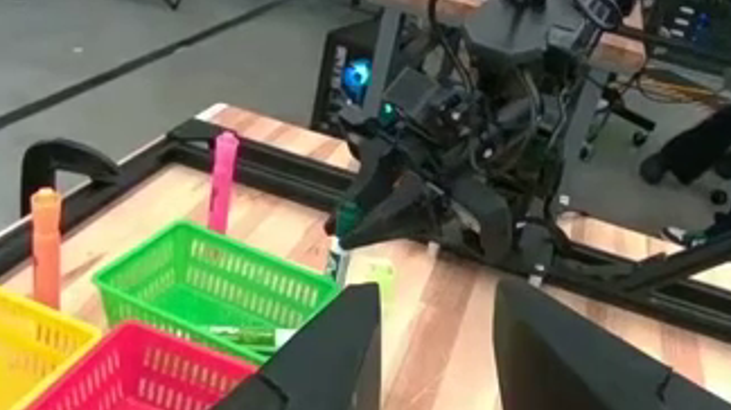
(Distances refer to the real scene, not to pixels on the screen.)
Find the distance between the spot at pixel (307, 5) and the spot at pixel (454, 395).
about 442.9 cm
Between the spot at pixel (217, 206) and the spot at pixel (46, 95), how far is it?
about 249.5 cm
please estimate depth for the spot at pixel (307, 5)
about 473.6 cm
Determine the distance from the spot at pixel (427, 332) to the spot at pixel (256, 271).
about 15.9 cm
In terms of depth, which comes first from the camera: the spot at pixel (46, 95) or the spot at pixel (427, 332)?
the spot at pixel (427, 332)
